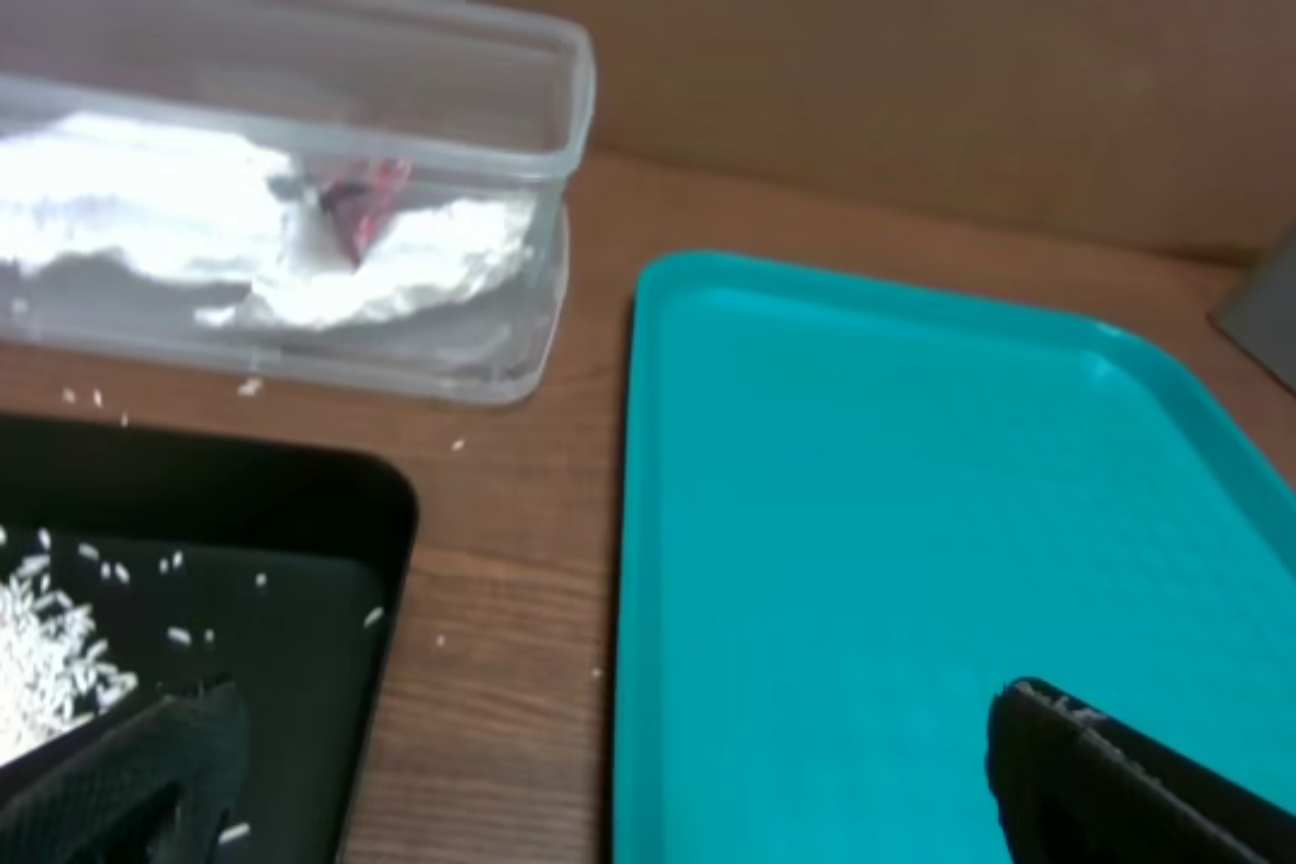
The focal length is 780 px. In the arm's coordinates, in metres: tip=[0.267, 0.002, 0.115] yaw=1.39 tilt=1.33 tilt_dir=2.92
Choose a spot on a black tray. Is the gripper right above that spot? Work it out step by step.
Black tray: pixel (296, 514)
Where the gripper would land: below the image
Error right in the image: about -0.084 m
Error up in the image: about 0.116 m
Image right, in the arm's axes = (cos(yaw), sin(yaw)) = (cos(1.39), sin(1.39)) = (0.180, 0.984)
Image up, in the arm's axes = (-sin(yaw), cos(yaw)) = (-0.984, 0.180)
Move = error right * image right + error up * image up = -0.084 * (0.180, 0.984) + 0.116 * (-0.984, 0.180) = (-0.129, -0.062) m
Target = tip + move = (0.267, 0.002) + (-0.129, -0.062) = (0.138, -0.060) m
Length of the move = sqrt((-0.129)^2 + (-0.062)^2) = 0.143 m
Lined up (within 0.02 m)? 0.143 >= 0.02, so no
